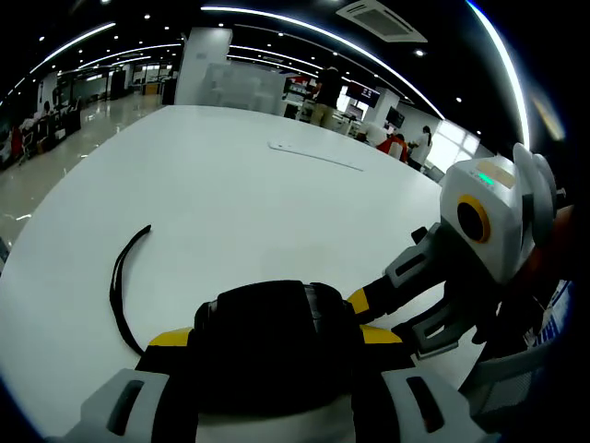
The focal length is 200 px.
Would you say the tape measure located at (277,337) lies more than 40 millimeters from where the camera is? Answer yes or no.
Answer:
yes
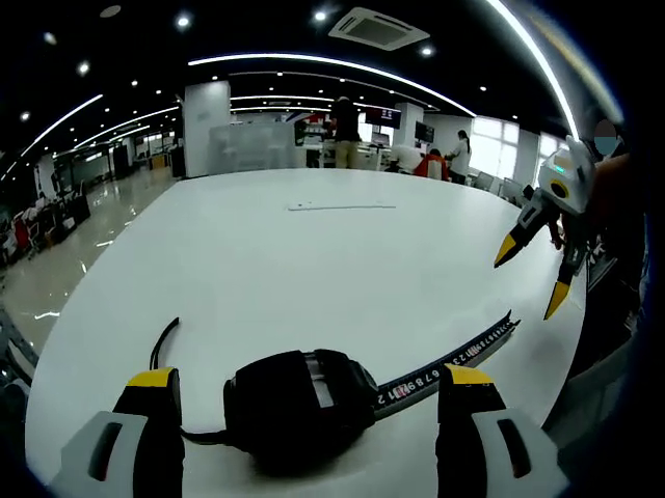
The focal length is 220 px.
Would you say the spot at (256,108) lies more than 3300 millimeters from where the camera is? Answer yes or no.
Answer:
yes
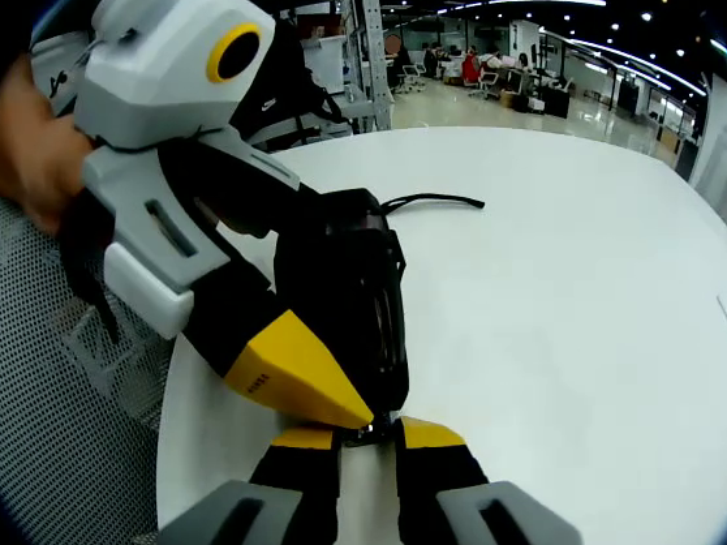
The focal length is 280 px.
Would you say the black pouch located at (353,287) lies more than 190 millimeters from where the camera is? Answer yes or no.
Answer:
no
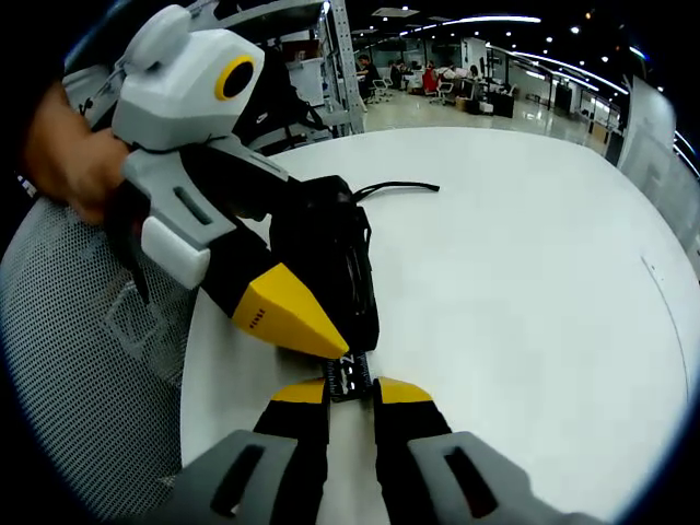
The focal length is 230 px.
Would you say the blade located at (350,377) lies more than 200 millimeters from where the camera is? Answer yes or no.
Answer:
no
